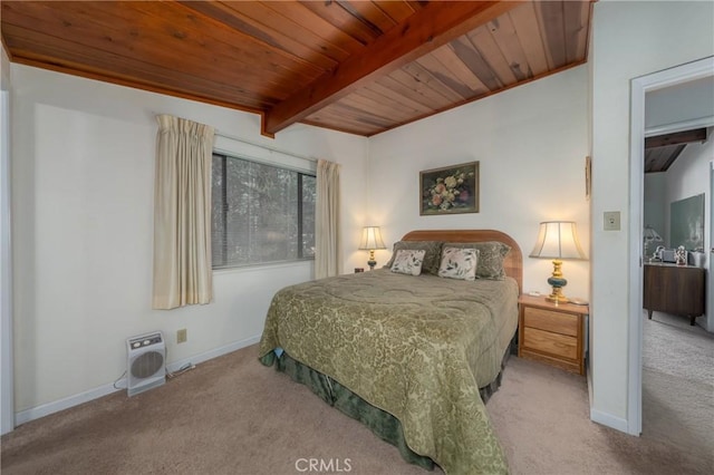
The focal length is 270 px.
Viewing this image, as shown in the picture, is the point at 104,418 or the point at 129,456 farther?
the point at 104,418

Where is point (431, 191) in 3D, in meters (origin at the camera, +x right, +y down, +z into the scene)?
(0.97, -0.60, 3.46)

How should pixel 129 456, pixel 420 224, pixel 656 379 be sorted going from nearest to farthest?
1. pixel 129 456
2. pixel 656 379
3. pixel 420 224

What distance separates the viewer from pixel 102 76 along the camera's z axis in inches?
79.5

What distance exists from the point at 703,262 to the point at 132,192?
592 cm

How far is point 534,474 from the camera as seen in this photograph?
1277 mm

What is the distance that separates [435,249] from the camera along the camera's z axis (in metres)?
3.06

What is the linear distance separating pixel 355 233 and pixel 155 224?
245 centimetres

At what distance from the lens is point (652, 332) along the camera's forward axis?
2955 mm

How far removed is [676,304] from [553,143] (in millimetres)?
2604

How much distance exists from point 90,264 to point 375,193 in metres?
3.25

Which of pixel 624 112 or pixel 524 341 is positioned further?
pixel 524 341

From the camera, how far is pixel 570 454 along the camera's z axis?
1.40 m

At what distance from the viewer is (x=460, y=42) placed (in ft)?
6.77

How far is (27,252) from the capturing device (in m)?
1.75

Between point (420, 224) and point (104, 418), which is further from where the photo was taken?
point (420, 224)

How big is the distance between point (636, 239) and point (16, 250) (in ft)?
12.5

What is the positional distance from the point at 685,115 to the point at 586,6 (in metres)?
1.17

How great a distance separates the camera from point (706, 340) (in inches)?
106

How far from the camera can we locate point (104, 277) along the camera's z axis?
2029mm

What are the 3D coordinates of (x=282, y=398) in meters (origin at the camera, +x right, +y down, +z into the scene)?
(-0.54, 1.17, 1.92)

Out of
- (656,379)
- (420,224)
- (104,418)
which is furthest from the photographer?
(420,224)

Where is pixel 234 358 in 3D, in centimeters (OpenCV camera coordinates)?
(-119, 118, 258)
